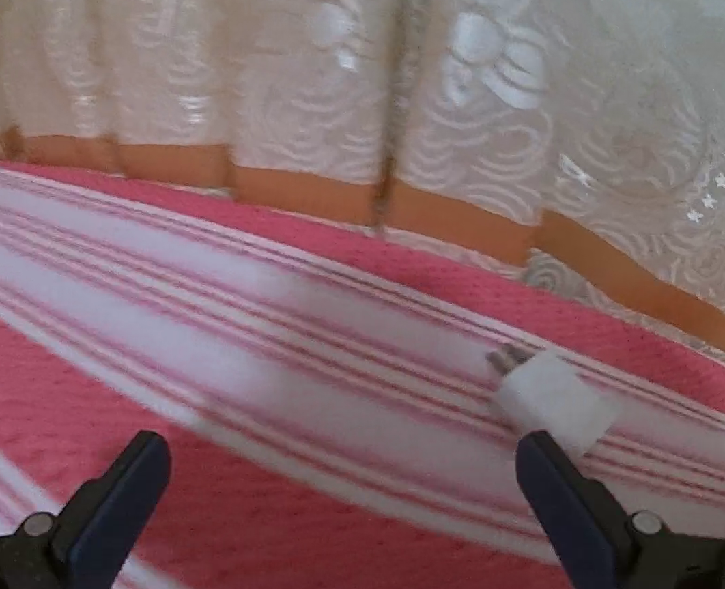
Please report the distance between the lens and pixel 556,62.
Relative to the camera, pixel 556,62 sits at a depth of 153 millimeters.
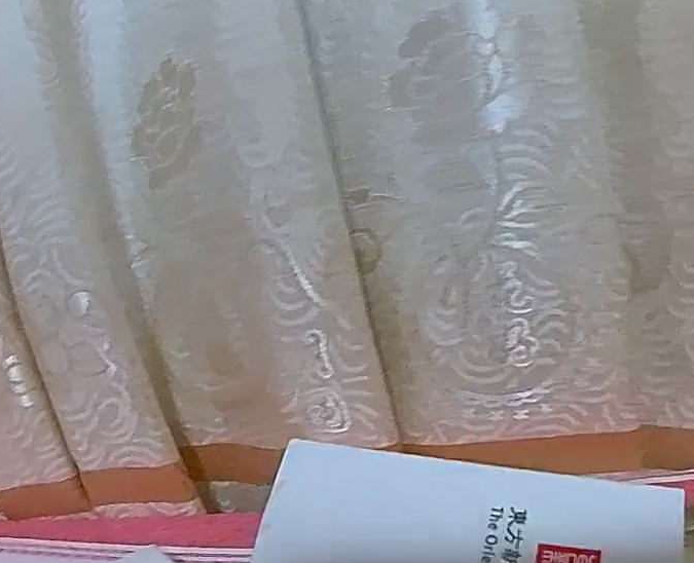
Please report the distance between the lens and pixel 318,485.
Relative to the camera, pixel 318,485 sits at a depth of 109 millimeters.
